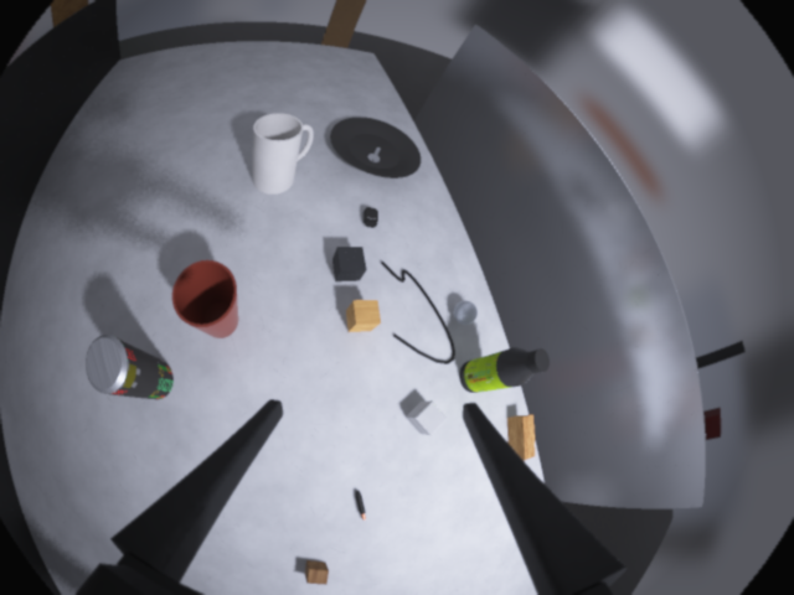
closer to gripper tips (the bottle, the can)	The can
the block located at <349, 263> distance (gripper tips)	0.280 m
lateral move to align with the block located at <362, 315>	Left 0.026 m
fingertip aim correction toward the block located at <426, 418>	Right 0.055 m / down 0.132 m
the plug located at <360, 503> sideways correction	Left 0.032 m
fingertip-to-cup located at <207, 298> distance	0.289 m
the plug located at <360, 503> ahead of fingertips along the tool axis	0.139 m
